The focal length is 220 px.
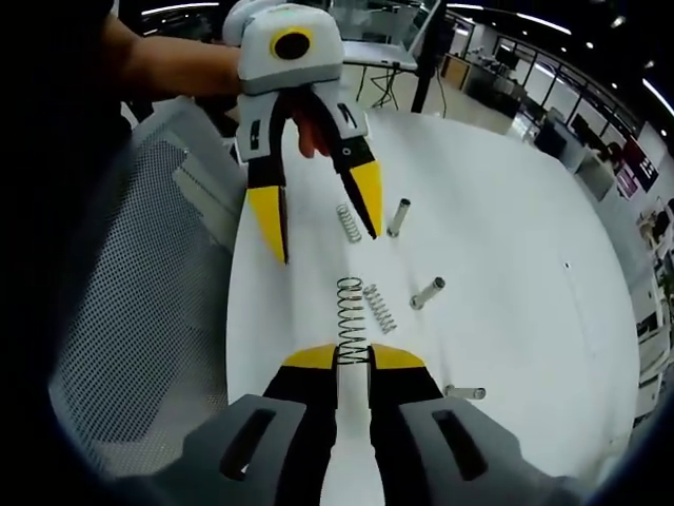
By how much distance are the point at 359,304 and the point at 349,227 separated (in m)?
0.10

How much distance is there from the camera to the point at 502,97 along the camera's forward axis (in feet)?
9.23

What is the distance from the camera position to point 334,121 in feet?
0.45

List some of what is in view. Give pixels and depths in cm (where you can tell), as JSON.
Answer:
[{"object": "large spring", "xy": [350, 308]}, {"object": "thinner spring", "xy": [378, 308], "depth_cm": 22.5}]

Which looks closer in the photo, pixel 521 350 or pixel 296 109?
pixel 296 109

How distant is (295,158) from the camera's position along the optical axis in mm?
352

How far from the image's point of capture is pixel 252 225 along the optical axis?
27.3cm

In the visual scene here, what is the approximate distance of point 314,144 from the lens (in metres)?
0.18

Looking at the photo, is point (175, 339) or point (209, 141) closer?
point (175, 339)

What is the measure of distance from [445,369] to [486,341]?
6.6 cm

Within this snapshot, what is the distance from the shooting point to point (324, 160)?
0.35m

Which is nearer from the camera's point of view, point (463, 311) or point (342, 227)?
point (463, 311)

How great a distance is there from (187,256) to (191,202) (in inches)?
2.70

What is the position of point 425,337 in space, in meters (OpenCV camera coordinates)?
(0.085, 0.092, 0.212)

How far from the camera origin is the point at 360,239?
0.27m

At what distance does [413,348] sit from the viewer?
0.676 ft

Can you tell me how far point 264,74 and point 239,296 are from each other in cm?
21.2

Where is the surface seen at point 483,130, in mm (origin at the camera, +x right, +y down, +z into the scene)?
(444, -387, 539)
